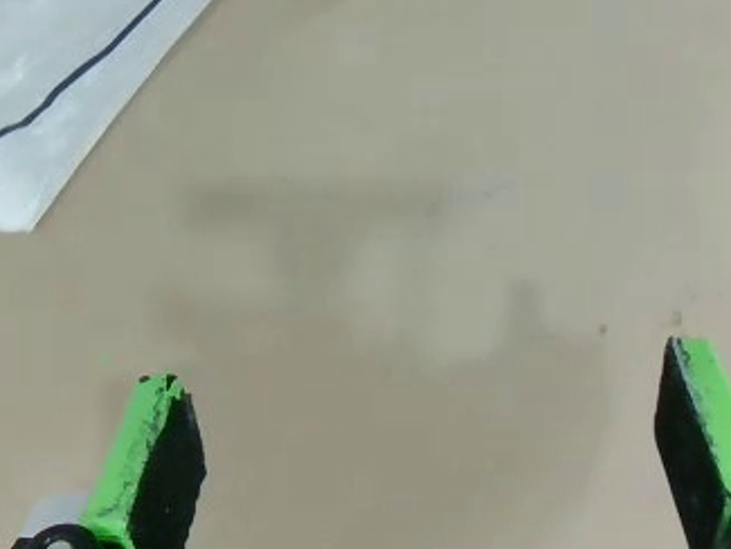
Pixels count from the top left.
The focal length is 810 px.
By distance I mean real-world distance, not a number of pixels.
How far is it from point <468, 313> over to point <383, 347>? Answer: 2.9 cm.
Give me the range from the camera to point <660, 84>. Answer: 26.1 cm.
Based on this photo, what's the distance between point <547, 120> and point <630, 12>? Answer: 5.1 cm.
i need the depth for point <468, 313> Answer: 25.6 cm.
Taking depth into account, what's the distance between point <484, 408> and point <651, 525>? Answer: 7.6 cm.
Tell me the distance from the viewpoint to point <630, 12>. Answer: 26.0 cm.
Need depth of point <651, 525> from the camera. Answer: 26.4 cm.
